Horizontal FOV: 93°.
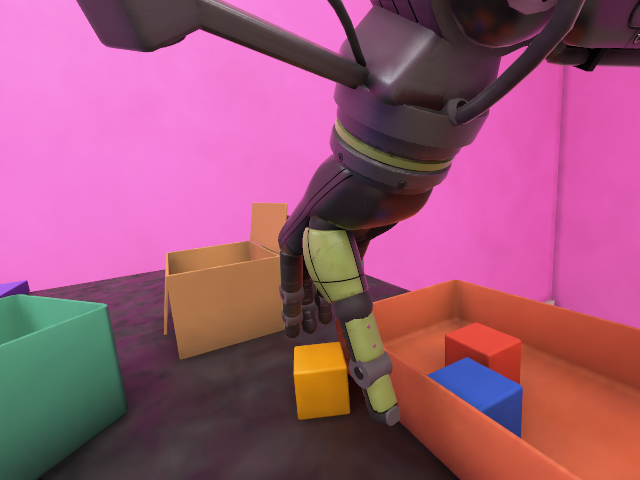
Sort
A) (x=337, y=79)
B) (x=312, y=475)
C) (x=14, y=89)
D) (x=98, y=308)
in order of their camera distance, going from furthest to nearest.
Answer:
(x=14, y=89) > (x=98, y=308) > (x=312, y=475) > (x=337, y=79)

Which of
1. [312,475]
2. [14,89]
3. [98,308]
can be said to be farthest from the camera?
[14,89]

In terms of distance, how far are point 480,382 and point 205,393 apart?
211mm

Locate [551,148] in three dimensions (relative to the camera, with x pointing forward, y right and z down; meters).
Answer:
(1.850, 1.408, -0.557)

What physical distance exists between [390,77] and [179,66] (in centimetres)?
105.0

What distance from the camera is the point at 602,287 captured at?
1.795 meters

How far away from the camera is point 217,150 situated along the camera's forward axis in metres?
1.000

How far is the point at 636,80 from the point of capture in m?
1.547

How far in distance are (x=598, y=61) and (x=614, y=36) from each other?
0.013 m

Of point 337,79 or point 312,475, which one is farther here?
point 312,475

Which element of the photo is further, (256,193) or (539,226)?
(539,226)

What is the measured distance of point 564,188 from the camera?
1893mm

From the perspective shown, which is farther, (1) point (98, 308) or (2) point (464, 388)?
(1) point (98, 308)

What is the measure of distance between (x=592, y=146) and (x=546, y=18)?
7.452ft

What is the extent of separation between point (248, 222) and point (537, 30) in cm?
102.8

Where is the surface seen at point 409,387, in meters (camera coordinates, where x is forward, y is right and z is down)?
(0.191, 0.056, 0.093)

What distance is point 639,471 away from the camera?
0.160 m

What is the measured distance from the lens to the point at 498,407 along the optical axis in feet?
0.542

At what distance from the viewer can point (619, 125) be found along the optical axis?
1.628 metres

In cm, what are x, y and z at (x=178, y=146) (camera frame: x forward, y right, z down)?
(94.8, -44.1, -29.1)

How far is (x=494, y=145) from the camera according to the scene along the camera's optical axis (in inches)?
63.48

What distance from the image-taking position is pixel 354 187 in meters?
0.140

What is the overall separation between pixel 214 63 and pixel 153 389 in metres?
1.002
